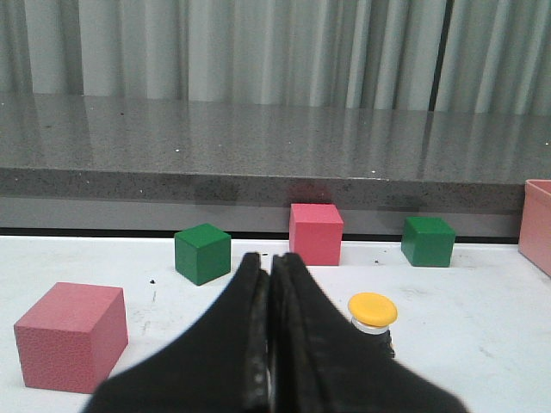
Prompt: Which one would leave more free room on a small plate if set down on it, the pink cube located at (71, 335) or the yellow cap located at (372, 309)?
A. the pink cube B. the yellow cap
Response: B

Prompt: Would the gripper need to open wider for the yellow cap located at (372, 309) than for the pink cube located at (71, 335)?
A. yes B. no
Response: B

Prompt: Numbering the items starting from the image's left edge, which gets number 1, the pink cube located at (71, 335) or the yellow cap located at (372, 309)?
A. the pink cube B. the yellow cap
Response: A

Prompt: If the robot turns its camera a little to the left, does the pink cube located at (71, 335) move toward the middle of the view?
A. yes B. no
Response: A

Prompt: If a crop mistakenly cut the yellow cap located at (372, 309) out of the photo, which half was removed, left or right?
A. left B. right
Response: B

